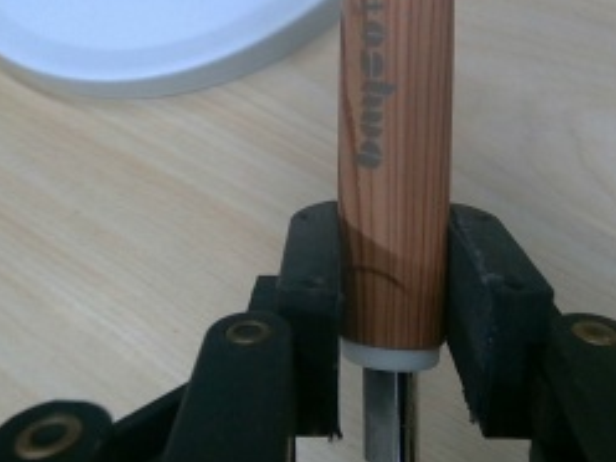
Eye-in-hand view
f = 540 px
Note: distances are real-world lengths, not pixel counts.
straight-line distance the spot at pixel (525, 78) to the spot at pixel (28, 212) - 17 cm
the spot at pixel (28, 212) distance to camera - 19 cm
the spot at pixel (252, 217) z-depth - 17 cm
